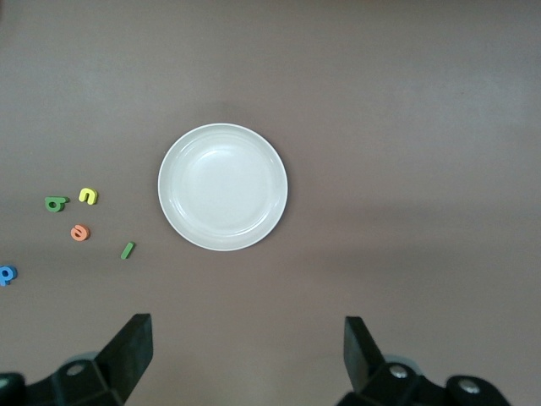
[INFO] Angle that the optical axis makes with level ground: 79°
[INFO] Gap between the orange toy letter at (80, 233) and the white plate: 5.2 inches
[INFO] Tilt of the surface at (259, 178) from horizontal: 5°
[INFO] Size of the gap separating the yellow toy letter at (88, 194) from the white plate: 4.1 inches
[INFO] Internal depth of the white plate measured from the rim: 0.8 inches
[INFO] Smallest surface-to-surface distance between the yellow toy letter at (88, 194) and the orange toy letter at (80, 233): 1.5 inches
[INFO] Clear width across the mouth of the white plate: 7.4 inches
